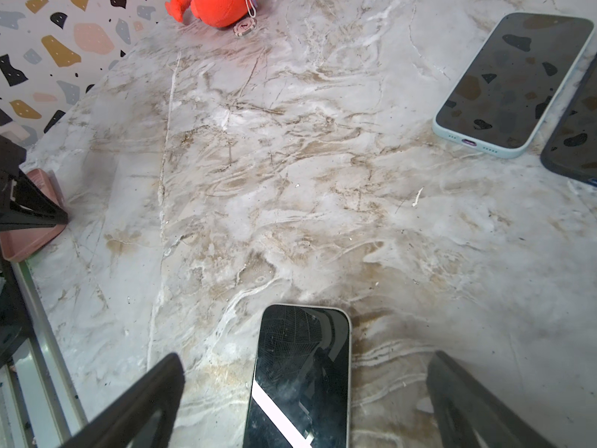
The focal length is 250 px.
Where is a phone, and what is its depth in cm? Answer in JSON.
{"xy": [491, 114], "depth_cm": 20.9}
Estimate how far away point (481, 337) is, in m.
0.16
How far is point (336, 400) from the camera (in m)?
0.16
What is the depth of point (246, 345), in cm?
20.3
